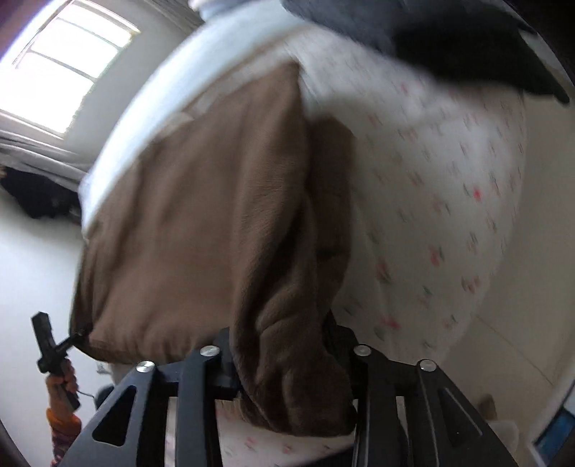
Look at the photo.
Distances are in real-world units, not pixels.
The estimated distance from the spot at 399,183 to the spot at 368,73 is 173 mm.
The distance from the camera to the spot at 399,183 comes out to 164 mm.
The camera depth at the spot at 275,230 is 96 mm.
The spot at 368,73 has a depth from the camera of 199 mm.
